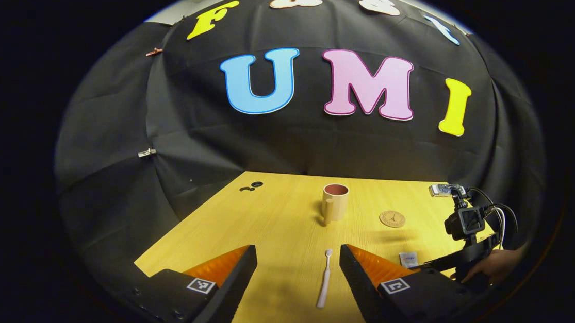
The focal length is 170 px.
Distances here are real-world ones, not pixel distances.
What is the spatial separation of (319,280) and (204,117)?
81.2 cm

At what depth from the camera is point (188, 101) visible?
0.651 meters

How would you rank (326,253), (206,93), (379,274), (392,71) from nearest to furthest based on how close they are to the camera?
(379,274), (326,253), (392,71), (206,93)

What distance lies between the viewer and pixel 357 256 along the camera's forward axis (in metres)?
0.107

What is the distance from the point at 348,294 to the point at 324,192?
12.48 inches

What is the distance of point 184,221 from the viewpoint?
460 mm

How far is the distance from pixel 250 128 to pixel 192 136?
0.316 m

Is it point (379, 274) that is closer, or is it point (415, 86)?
point (379, 274)

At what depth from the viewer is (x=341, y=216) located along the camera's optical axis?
0.457m

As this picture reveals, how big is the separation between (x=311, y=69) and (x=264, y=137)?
1.218 feet

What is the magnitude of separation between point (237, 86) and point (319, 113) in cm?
35.6

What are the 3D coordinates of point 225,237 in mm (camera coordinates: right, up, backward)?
(-182, -238, -399)

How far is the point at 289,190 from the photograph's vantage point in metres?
0.664

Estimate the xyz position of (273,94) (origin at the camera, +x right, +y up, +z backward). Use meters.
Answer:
(-0.059, 0.295, -0.586)

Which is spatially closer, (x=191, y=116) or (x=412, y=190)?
(x=412, y=190)

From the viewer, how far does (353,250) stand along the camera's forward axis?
0.119 meters

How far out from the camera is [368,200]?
1.789 ft

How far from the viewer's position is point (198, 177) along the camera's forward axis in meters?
0.755

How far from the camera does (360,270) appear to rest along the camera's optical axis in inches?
3.40

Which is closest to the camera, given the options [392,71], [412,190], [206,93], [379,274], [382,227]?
[379,274]

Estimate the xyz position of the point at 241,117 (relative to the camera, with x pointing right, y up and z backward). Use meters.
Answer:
(-0.200, 0.218, -0.671)

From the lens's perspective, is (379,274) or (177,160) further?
(177,160)

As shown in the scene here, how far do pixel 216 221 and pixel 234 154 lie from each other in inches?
15.21
